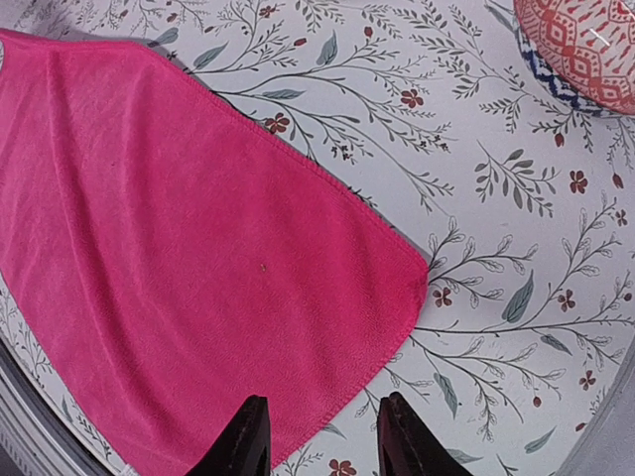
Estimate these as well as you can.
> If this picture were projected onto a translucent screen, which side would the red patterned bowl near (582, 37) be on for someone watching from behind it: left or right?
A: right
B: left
B
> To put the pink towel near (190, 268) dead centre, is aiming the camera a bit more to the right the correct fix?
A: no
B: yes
A
